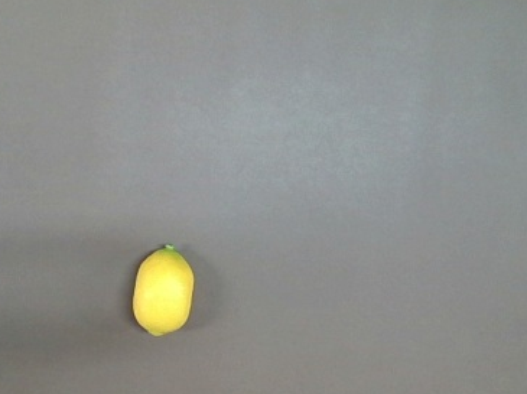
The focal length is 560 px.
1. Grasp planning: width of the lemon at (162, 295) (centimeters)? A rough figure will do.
Roughly 6 cm.
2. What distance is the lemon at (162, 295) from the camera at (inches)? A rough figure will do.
Roughly 21 in.
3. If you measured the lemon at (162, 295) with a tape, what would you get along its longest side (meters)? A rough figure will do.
Roughly 0.09 m.
